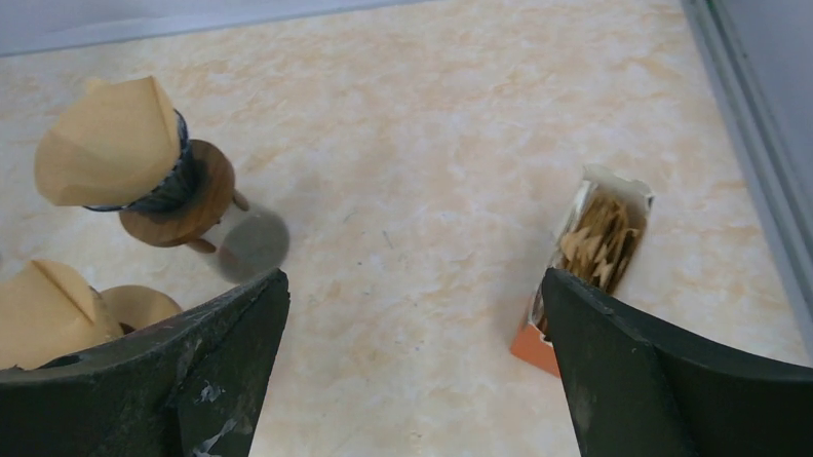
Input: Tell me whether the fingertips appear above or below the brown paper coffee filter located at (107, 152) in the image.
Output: below
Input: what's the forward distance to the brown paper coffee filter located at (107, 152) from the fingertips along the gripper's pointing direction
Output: 149 millimetres
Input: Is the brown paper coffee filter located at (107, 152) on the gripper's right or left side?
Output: left
